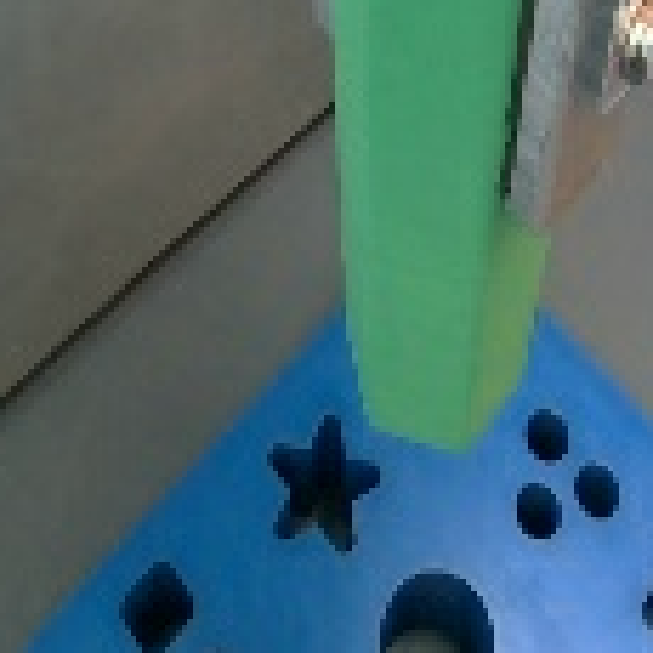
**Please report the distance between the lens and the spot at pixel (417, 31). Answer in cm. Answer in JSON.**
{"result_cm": 11.9}

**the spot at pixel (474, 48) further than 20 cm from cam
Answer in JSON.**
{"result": false}

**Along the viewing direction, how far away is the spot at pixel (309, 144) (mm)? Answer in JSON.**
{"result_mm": 502}

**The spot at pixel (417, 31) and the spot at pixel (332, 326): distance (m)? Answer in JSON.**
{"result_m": 0.277}

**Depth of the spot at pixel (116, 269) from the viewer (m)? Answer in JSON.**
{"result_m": 0.449}

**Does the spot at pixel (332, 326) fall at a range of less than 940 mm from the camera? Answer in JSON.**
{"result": true}

